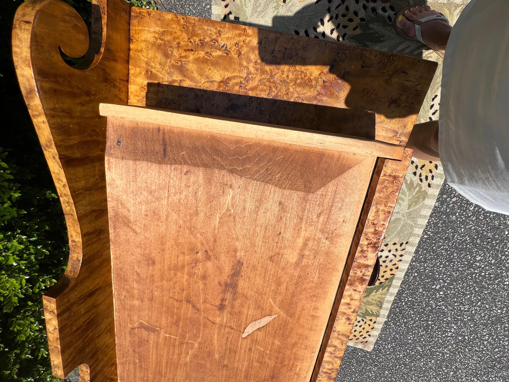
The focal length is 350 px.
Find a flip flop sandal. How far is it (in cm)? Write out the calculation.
Pixel: (418, 26)
Edges: (394, 17), (443, 51)
Size in the image = sqrt((443 - 394)**2 + (51 - 17)**2) = 60 px
Actual size ~ 16.3 cm
Distance = focal length * actual size / size in the image = 350 * 16.3 / 60 = 95.1 cm
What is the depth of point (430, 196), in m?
1.086
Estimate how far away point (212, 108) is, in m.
0.763
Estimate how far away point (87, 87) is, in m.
0.622
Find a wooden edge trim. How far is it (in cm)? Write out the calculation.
Pixel: (252, 131)
Edges: (99, 108), (402, 152)
Size in the image = sqrt((402 - 99)**2 + (152 - 108)**2) = 306 px
Actual size ~ 51.1 cm
Distance = focal length * actual size / size in the image = 350 * 51.1 / 306 = 58.4 cm
